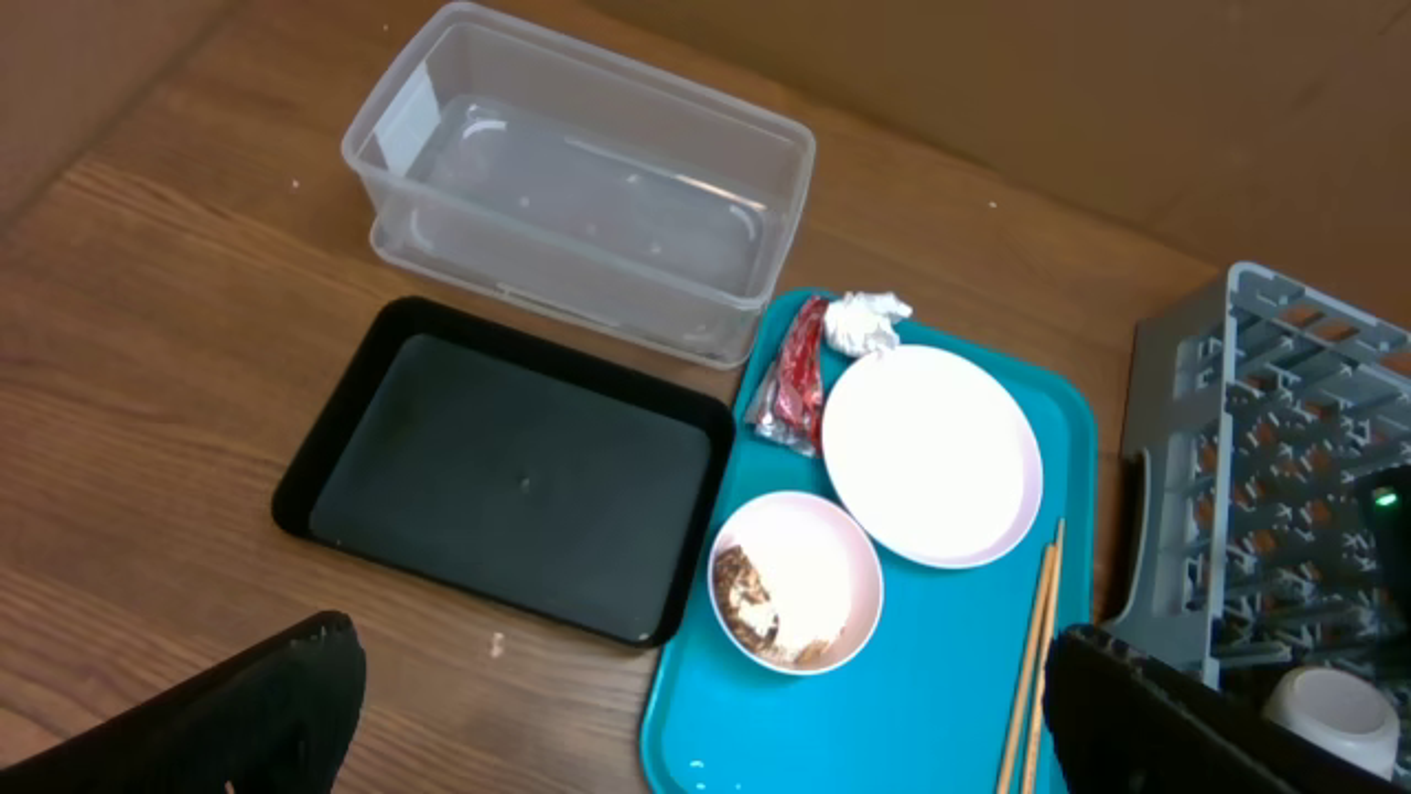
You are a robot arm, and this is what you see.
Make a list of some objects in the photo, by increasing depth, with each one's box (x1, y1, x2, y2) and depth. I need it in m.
white cup: [1263, 666, 1400, 779], 0.440 m
blue tray: [639, 291, 1096, 794], 0.505 m
pink bowl: [708, 492, 884, 675], 0.510 m
black tray: [271, 298, 734, 646], 0.518 m
red plastic wrapper: [745, 296, 829, 457], 0.551 m
white plate: [822, 346, 1043, 569], 0.583 m
crumpled white paper: [825, 293, 913, 357], 0.590 m
clear plastic container: [342, 2, 816, 368], 0.629 m
gray dish rack: [1107, 262, 1411, 688], 0.651 m

